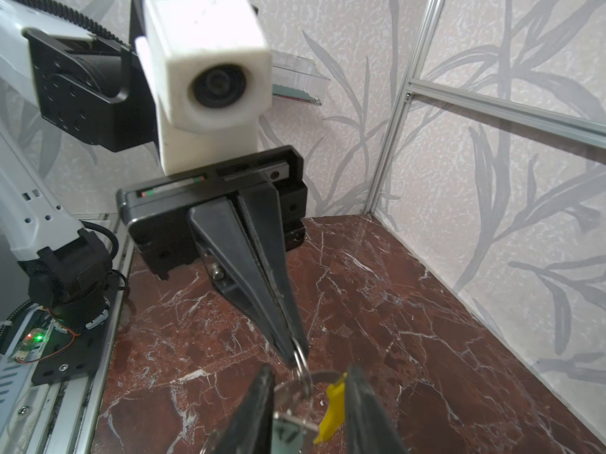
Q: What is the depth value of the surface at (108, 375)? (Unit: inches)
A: 15 in
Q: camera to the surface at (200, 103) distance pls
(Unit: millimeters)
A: 89 mm
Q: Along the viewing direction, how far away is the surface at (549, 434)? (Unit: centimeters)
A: 40 cm
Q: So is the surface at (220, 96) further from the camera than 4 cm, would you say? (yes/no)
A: yes
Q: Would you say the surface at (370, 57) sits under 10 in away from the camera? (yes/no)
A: no
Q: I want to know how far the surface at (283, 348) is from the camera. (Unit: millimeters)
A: 109 mm
